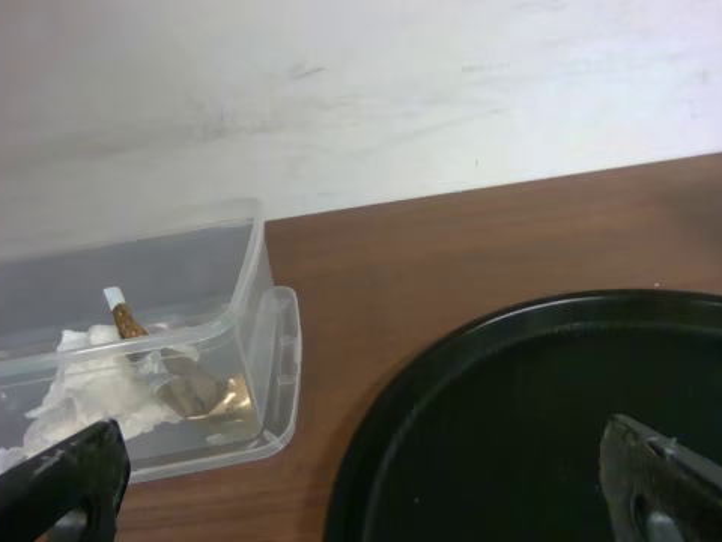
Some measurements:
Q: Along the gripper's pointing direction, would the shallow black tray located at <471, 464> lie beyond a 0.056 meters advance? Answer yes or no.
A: Yes
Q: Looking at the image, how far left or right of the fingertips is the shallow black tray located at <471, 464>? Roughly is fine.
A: From here, 0.06 meters right.
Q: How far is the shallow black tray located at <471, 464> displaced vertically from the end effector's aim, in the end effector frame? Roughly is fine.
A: About 0.15 meters down.
